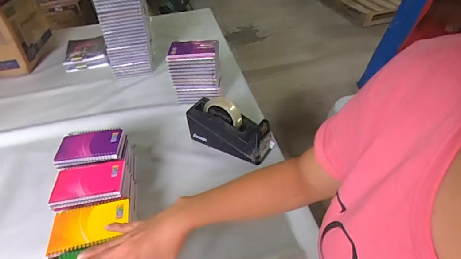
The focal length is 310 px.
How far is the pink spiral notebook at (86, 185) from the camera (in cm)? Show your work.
Endpoints: (50, 192), (123, 176)
Actual size ≈ 14.6 cm
Apparent size = √((123 − 50)² + (192 − 176)²) = 75 px
Distance from the camera = focal length × actual size ÷ apparent size = 310 × 14.6 ÷ 75 = 60.3 cm
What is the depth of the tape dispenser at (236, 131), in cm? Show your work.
Endpoints: (187, 110), (274, 145)
Actual size ≈ 22.5 cm
Apparent size = √((274 − 187)² + (145 − 110)²) = 94 px
Distance from the camera = focal length × actual size ÷ apparent size = 310 × 22.5 ÷ 94 = 74.2 cm
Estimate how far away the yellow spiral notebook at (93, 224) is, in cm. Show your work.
Endpoints: (49, 238), (130, 214)
Actual size ≈ 14.8 cm
Apparent size = √((130 − 49)² + (238 − 214)²) = 84 px
Distance from the camera = focal length × actual size ÷ apparent size = 310 × 14.8 ÷ 84 = 54.6 cm
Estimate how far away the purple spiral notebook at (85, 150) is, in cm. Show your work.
Endpoints: (56, 151), (125, 140)
Actual size ≈ 15.1 cm
Apparent size = √((125 − 56)² + (151 − 140)²) = 70 px
Distance from the camera = focal length × actual size ÷ apparent size = 310 × 15.1 ÷ 70 = 66.9 cm
